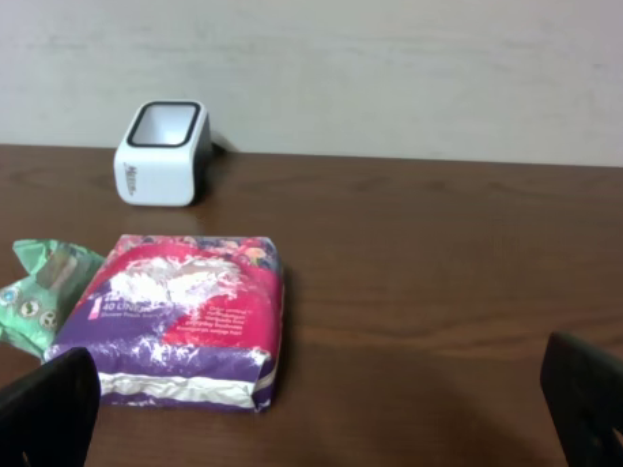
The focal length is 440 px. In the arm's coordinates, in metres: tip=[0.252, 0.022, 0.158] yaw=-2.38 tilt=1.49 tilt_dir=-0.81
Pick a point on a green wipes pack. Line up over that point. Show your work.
Green wipes pack: pixel (19, 312)
Spot straight below the gripper: below the picture
Gap right in the picture ≈ -0.193 m
Gap up in the picture ≈ 0.157 m
Picture right, in the arm's axes = (cos(yaw), sin(yaw)) = (cos(-2.38), sin(-2.38)) = (-0.724, -0.690)
Picture up, in the arm's axes = (-sin(yaw), cos(yaw)) = (0.690, -0.724)
Move = gap right × picture right + gap up × picture up = -0.193 × (-0.724, -0.690) + 0.157 × (0.690, -0.724) = (0.248, 0.020) m
Goal = tip + move = (0.252, 0.022) + (0.248, 0.020) = (0.500, 0.042) m
Distance to move = √(0.248² + 0.020²) = 0.249 m
Lined up before the move (within 0.02 m)? 0.249 ≥ 0.02, so no
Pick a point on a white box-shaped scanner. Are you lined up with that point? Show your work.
White box-shaped scanner: pixel (165, 151)
Spot straight below the gripper: below the picture
Gap right in the picture ≈ -0.156 m
Gap up in the picture ≈ 0.378 m
Picture right, in the arm's axes = (cos(yaw), sin(yaw)) = (cos(-2.38), sin(-2.38)) = (-0.724, -0.690)
Picture up, in the arm's axes = (-sin(yaw), cos(yaw)) = (0.690, -0.724)
Move = gap right × picture right + gap up × picture up = -0.156 × (-0.724, -0.690) + 0.378 × (0.690, -0.724) = (0.374, -0.166) m
Goal = tip + move = (0.252, 0.022) + (0.374, -0.166) = (0.626, -0.144) m
Distance to move = √(0.374² + (-0.166)²) = 0.409 m
Lined up (within 0.02 m)? 0.409 ≥ 0.02, so no
